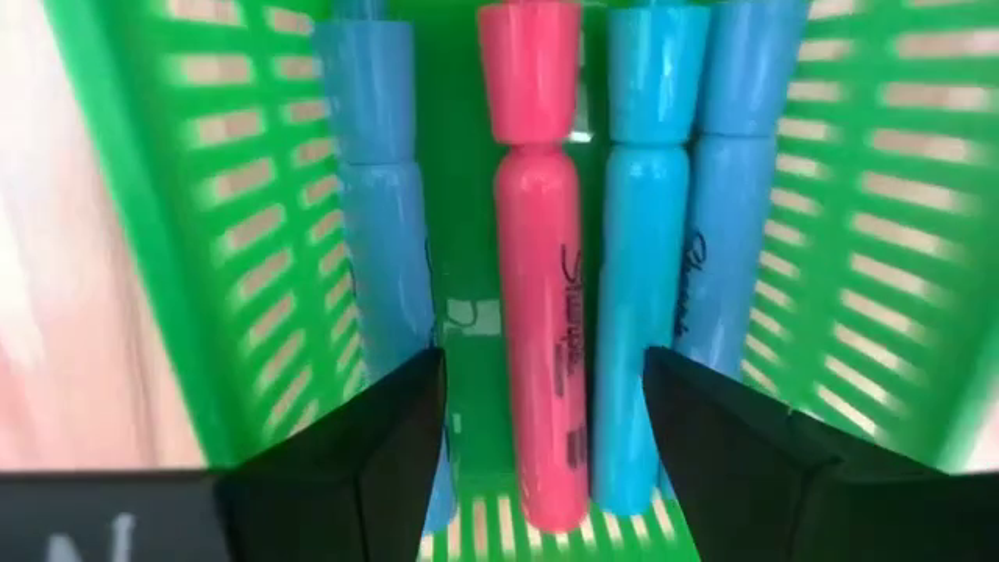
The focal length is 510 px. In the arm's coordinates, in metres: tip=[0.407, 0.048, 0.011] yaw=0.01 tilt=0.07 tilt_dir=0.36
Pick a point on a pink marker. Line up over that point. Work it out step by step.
Pink marker: at (537, 297)
Going straight down, the gripper lands at: (549, 369)
Error right in the image: about -0.003 m
Error up in the image: about 0.017 m
Image right, in the arm's axes = (cos(yaw), sin(yaw)) = (cos(0.01), sin(0.01)) = (1.000, 0.010)
Image up, in the arm's axes = (-sin(yaw), cos(yaw)) = (-0.010, 1.000)
Move = error right * image right + error up * image up = -0.003 * (1.000, 0.010) + 0.017 * (-0.010, 1.000) = (-0.003, 0.017) m
New position = tip + move = (0.407, 0.048) + (-0.003, 0.017) = (0.404, 0.065) m
Distance to move = sqrt((-0.003)^2 + 0.017^2) = 0.017 m
Lined up already (within 0.02 m)? 0.017 < 0.02, so yes
